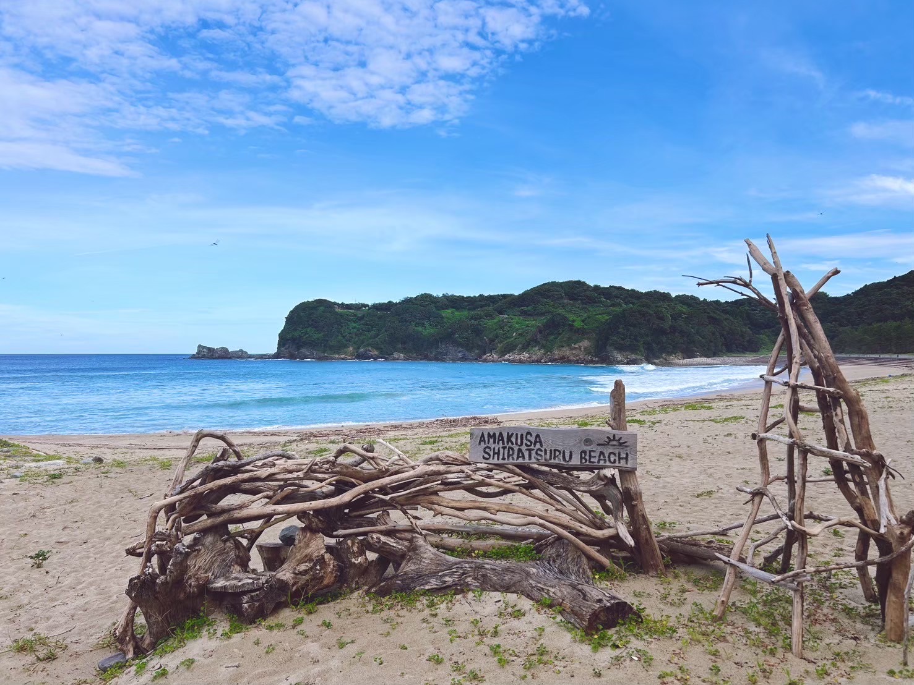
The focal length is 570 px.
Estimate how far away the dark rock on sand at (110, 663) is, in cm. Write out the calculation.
Endpoints: (97, 668), (125, 655)
Actual size ≈ 24.8 cm
Size in the image = √((125 - 97)² + (668 - 655)²) = 31 px
Depth = focal length · actual size / size in the image = 570 · 24.8 / 31 = 456.0 cm
